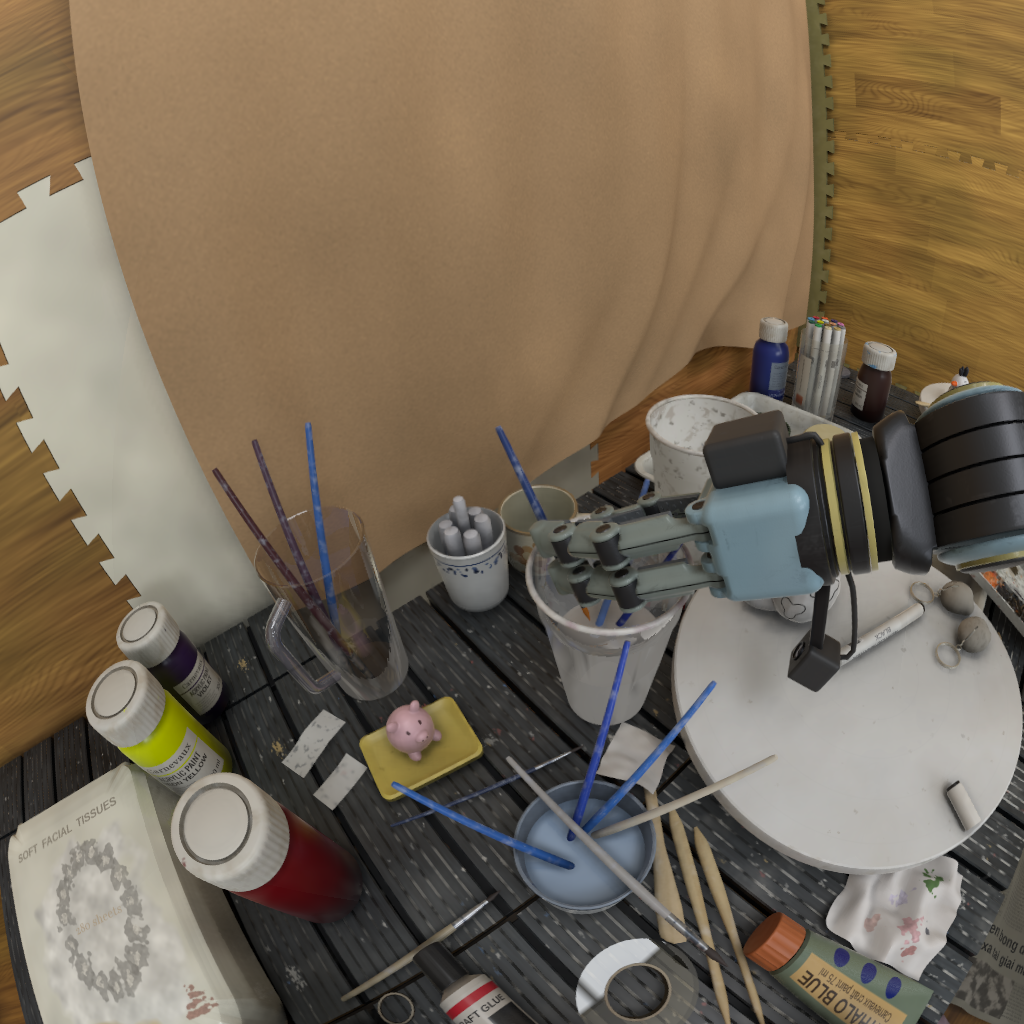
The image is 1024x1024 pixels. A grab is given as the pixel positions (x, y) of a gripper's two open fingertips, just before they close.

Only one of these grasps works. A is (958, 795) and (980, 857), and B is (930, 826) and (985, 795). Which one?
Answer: B

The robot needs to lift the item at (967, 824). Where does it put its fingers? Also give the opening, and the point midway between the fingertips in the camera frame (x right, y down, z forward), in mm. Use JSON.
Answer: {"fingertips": [[942, 819], [973, 798]], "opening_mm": 31, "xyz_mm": [273, 182, 187]}

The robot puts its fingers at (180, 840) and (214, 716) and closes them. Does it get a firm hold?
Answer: No

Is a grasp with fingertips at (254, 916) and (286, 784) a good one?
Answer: Yes

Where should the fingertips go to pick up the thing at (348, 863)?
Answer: [[215, 904], [280, 782]]

